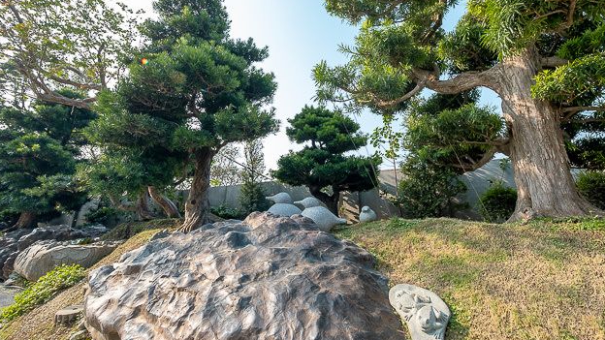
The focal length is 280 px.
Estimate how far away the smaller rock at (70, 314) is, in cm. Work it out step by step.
Edge pixels: (54, 321), (82, 308)
Physical span ≈ 31.9 cm
Apparent span = √((82 - 54)² + (321 - 308)²) = 31 px
Distance from the camera = focal length × physical span / apparent span = 280 × 31.9 / 31 = 288.1 cm
